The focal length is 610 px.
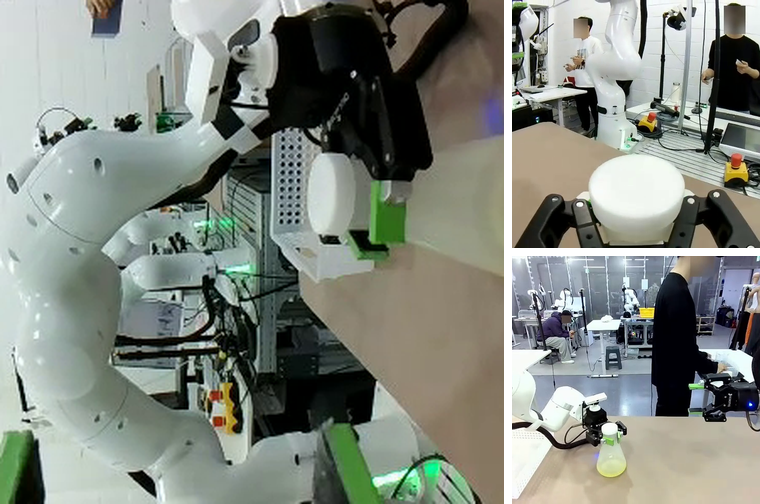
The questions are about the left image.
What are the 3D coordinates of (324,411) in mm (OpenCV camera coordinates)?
(302, 636, 2395)

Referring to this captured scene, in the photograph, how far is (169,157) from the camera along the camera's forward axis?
60.1cm

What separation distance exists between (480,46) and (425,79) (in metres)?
0.101

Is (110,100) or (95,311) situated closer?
(95,311)

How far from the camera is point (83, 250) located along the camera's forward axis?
0.598m

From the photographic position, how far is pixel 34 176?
0.581m

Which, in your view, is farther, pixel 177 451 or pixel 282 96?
pixel 177 451

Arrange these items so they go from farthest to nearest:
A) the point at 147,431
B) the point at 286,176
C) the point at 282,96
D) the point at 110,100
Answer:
the point at 110,100 → the point at 286,176 → the point at 147,431 → the point at 282,96

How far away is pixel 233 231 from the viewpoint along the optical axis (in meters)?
2.171

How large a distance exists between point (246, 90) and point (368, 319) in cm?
38.3

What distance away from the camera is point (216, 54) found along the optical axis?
38.6cm

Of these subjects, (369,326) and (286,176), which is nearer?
(369,326)

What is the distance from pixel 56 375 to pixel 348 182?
1.228ft

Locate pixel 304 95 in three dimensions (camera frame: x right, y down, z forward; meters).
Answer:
(0.038, -0.107, 0.411)

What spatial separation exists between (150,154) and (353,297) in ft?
1.120

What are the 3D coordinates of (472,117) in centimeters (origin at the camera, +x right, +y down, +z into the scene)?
(19.2, -11.6, 49.9)

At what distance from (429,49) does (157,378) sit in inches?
163.66

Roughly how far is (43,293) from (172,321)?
83.04 inches

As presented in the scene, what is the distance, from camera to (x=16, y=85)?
3668 millimetres

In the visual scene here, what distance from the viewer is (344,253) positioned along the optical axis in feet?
2.309

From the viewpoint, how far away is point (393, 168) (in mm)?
344

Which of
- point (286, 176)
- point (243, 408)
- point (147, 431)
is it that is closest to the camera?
point (147, 431)

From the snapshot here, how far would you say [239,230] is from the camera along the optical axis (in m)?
2.109
